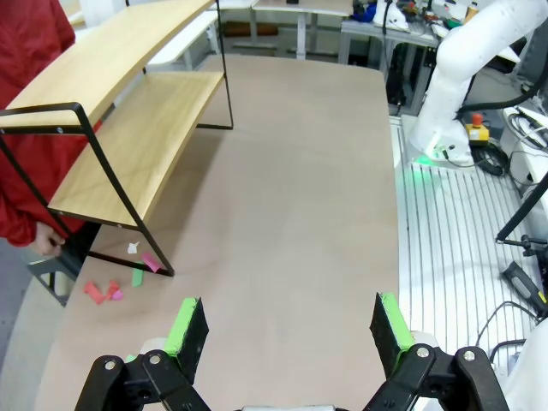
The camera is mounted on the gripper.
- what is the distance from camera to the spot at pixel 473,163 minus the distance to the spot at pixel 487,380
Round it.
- 80 cm
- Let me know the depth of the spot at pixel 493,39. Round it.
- 51 cm
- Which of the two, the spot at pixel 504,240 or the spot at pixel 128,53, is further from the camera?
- The spot at pixel 504,240
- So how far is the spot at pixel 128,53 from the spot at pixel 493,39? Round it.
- 73 cm
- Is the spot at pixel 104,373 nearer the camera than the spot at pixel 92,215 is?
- Yes
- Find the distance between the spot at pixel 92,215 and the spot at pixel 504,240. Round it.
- 83 cm
